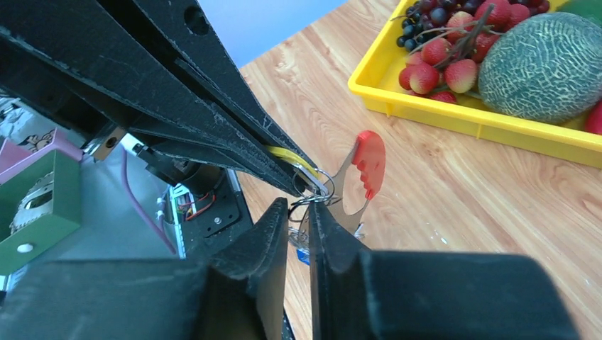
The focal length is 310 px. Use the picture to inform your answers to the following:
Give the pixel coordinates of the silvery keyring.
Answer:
(319, 185)

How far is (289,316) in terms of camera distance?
14.91 inches

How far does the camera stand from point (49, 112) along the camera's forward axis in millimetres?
98

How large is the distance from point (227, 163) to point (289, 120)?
1.327ft

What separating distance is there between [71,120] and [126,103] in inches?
1.99

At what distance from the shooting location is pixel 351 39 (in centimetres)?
58.8

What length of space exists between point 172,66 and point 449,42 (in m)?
0.42

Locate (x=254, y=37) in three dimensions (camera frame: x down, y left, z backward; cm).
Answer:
(-29.5, 9.8, -68.5)

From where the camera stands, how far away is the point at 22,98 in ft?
0.29

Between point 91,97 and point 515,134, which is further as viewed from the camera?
point 515,134

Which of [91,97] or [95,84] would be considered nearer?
[95,84]

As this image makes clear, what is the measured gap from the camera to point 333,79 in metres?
0.55

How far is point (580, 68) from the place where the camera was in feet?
0.95

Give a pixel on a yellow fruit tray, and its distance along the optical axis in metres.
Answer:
[454, 117], 0.387 metres

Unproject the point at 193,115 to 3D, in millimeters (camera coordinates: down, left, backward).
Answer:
(-18, 35, -102)

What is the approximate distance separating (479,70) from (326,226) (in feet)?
1.20

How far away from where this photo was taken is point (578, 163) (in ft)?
1.13

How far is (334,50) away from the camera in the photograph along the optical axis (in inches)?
23.24
